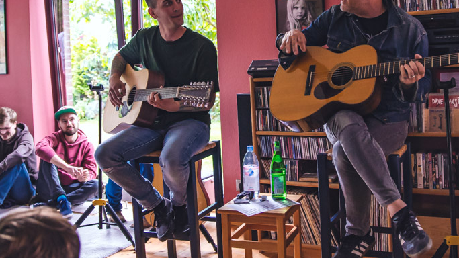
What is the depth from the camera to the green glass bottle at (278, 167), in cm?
238.9
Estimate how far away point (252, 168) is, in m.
2.69
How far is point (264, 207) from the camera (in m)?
2.16
